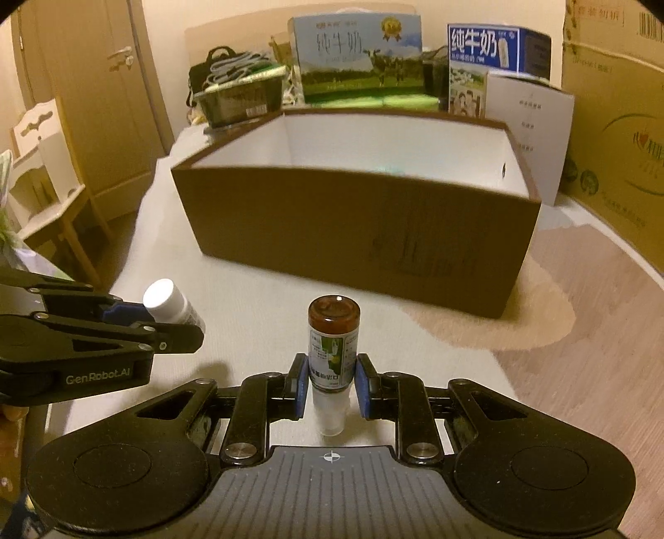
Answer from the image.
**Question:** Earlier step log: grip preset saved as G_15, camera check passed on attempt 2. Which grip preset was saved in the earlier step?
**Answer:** G_15

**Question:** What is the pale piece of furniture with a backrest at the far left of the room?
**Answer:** It is a chair.

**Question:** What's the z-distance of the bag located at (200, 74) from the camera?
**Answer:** approximately 46 inches

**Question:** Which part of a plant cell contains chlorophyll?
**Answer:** The chloroplast

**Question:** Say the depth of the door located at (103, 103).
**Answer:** approximately 45 inches

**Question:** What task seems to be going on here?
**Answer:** Picking up small bottles with grippers

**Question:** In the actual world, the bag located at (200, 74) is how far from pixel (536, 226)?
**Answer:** approximately 62 inches

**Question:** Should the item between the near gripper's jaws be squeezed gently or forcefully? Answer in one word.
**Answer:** Gently

